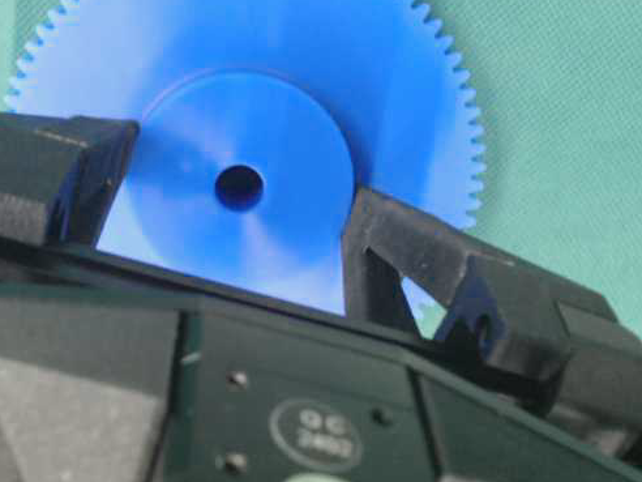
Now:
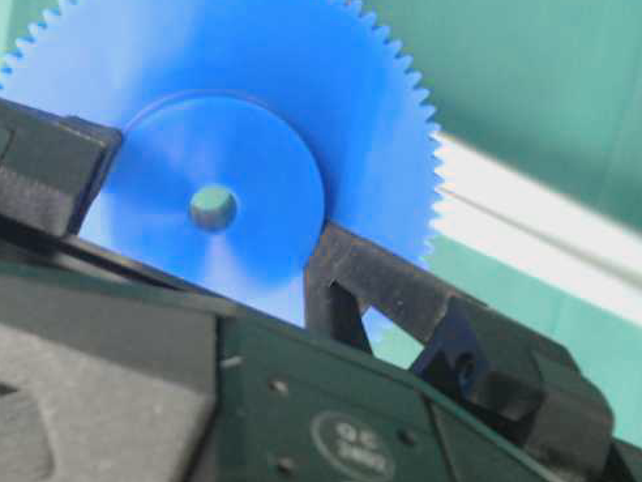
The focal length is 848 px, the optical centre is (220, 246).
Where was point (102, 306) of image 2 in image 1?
moved
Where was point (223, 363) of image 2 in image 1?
moved
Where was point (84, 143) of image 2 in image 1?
moved
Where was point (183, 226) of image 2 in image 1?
moved
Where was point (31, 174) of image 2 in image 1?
moved
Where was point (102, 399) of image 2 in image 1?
moved
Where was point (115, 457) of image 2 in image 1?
moved
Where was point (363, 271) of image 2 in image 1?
moved
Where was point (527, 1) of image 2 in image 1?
out of view
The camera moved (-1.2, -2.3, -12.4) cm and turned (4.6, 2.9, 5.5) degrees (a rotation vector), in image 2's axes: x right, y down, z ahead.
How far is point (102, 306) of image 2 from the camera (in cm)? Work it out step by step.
In image 1: it moved, so can't triangulate
Depth: about 10.0 cm
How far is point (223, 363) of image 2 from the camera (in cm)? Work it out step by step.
In image 1: it moved, so can't triangulate
Depth: about 9.8 cm
